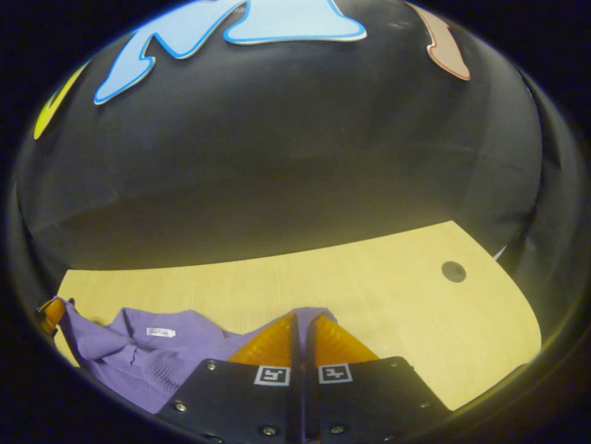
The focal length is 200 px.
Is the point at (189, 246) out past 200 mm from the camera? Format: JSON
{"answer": true}
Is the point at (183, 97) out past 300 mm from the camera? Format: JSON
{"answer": false}
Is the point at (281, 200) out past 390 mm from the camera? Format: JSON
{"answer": false}
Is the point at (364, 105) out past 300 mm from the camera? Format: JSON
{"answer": false}
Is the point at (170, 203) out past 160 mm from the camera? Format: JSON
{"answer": true}
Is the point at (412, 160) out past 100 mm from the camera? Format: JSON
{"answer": true}
